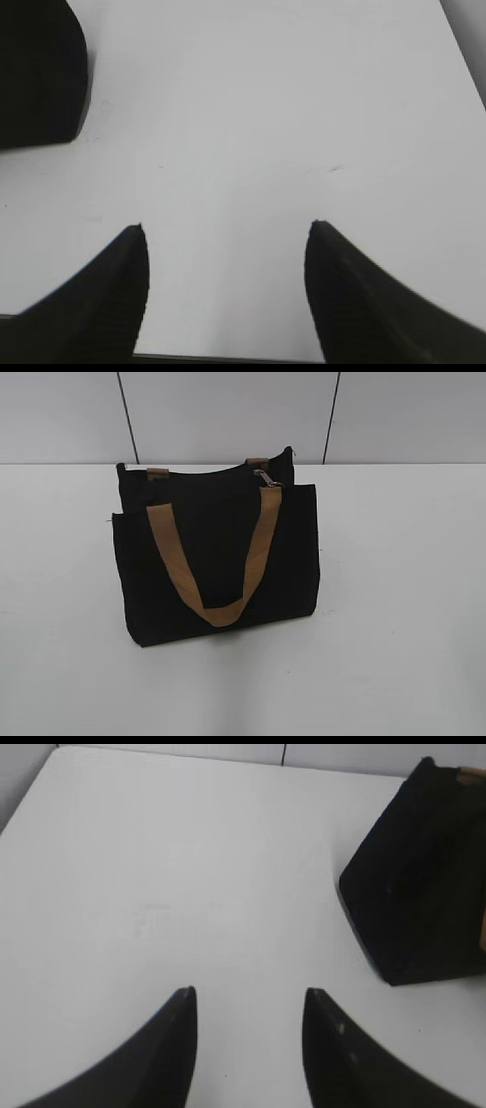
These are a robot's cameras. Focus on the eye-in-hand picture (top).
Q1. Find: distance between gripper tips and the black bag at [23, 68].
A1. 12.5 in

